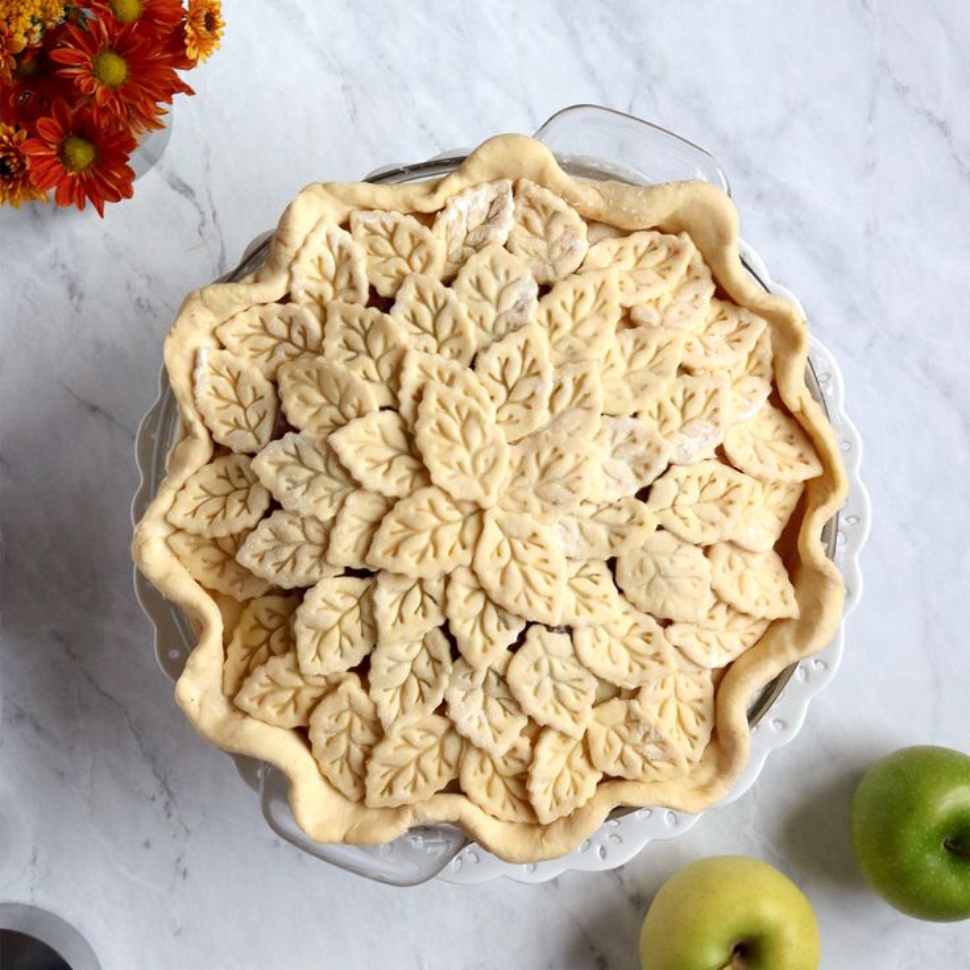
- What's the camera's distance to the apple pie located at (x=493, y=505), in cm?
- That's 59.2 cm.
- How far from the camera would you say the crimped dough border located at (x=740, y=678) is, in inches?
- Estimated at 24.4 in.
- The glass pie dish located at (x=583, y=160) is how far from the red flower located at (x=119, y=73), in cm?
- About 18.1 cm apart.
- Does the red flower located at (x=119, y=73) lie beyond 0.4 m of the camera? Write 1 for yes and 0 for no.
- 1
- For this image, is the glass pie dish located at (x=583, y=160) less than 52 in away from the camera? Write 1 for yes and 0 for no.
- 1
